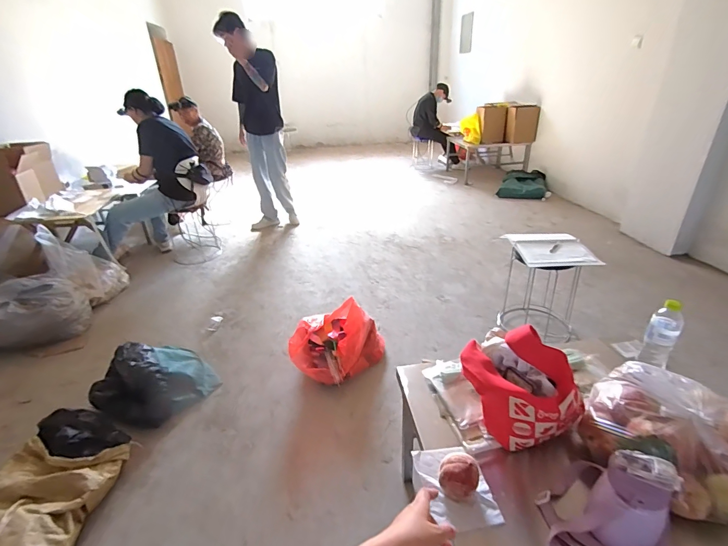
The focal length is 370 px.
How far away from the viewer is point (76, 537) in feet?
3.677

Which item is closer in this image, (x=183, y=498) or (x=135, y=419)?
(x=183, y=498)

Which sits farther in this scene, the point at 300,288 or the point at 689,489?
the point at 300,288

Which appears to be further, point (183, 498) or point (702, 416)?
point (183, 498)

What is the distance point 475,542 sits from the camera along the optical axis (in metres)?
0.668

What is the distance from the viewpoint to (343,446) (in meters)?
1.338

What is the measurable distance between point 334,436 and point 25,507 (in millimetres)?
960

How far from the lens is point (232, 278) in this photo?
2.482 meters

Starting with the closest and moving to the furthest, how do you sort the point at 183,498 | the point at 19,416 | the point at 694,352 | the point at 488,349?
the point at 488,349
the point at 183,498
the point at 694,352
the point at 19,416

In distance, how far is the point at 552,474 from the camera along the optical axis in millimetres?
796

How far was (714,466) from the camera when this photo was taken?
67.7 centimetres

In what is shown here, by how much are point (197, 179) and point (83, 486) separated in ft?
6.350

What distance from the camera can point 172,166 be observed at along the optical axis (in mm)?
2576

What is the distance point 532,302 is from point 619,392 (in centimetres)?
119.9

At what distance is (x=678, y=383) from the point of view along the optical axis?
0.764 m

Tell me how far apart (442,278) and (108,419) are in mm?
1872

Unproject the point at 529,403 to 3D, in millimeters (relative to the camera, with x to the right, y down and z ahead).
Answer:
(335, 264, 753)

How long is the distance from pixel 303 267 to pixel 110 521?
1.677 m

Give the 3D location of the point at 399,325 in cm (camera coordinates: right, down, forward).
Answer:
(18.3, 26.9, 191.2)

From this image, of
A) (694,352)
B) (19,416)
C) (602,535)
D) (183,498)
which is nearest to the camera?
(602,535)

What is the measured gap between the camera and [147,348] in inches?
64.06

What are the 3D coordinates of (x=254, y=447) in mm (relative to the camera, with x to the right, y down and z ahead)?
(-403, 645, 1373)

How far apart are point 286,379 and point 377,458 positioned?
0.582m
